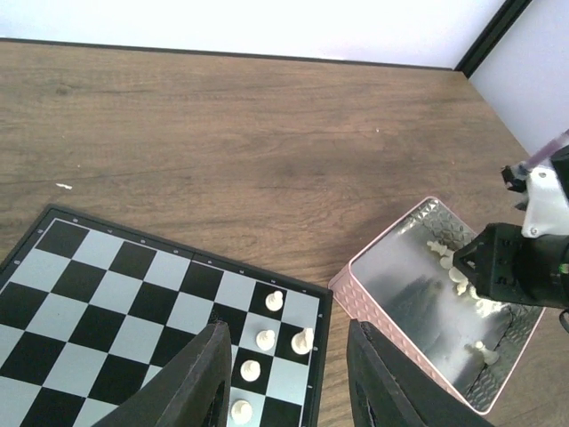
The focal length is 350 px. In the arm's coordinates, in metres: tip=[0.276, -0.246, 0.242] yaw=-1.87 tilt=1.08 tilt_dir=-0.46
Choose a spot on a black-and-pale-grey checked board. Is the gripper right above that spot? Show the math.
Black-and-pale-grey checked board: at (103, 298)
Spot straight below the gripper: (210, 422)
Gap right in the picture ≈ -0.100 m
Gap up in the picture ≈ 0.086 m
Picture right, in the arm's axes = (cos(yaw), sin(yaw)) = (cos(-1.87), sin(-1.87)) = (-0.295, -0.956)
Picture up, in the arm's axes = (-sin(yaw), cos(yaw)) = (0.956, -0.295)
Move = gap right × picture right + gap up × picture up = -0.100 × (-0.295, -0.956) + 0.086 × (0.956, -0.295) = (0.112, 0.070) m
Goal = tip + move = (0.276, -0.246) + (0.112, 0.070) = (0.388, -0.176) m
Length of the move = √(0.112² + 0.070²) = 0.132 m
Lined up (within 0.02 m)? 0.132 ≥ 0.02, so no
